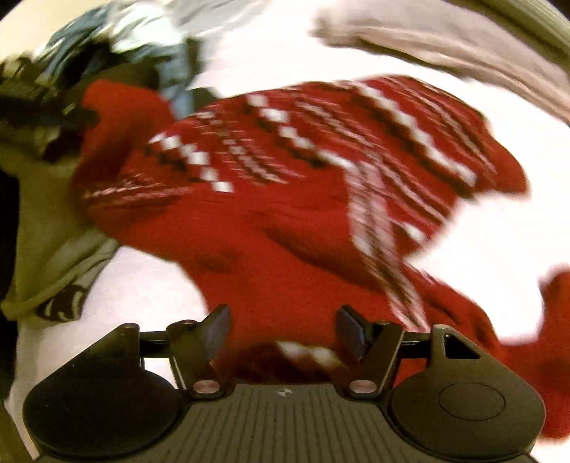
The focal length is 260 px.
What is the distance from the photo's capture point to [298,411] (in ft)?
0.168

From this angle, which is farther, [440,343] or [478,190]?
[478,190]

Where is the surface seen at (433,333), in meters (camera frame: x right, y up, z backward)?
(0.055, -0.029, -0.080)

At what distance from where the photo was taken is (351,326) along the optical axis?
106 millimetres

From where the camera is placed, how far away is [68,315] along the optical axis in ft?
0.729

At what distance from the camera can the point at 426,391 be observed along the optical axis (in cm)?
5.2

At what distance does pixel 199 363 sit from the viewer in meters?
0.069

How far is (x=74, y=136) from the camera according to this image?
0.235 meters

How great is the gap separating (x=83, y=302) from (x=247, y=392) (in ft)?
0.887

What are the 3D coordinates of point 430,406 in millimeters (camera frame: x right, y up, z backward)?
(35, -36, -46)

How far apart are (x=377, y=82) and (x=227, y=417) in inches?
13.35

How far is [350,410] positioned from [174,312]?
0.636ft

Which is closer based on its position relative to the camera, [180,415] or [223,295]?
[180,415]

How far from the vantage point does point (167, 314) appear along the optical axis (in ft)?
0.696

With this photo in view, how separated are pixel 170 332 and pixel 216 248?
0.447ft

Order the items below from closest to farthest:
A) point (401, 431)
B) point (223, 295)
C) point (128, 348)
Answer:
point (401, 431) → point (128, 348) → point (223, 295)

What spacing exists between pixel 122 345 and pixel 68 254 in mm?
254

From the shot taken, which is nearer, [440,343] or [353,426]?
[353,426]

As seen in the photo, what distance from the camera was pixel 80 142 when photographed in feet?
0.788

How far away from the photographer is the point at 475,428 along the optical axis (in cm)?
3.5

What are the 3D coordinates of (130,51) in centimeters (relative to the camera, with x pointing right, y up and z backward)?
(-26.2, 35.3, -31.3)

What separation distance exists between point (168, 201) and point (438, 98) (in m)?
0.328

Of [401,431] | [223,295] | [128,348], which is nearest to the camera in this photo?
[401,431]
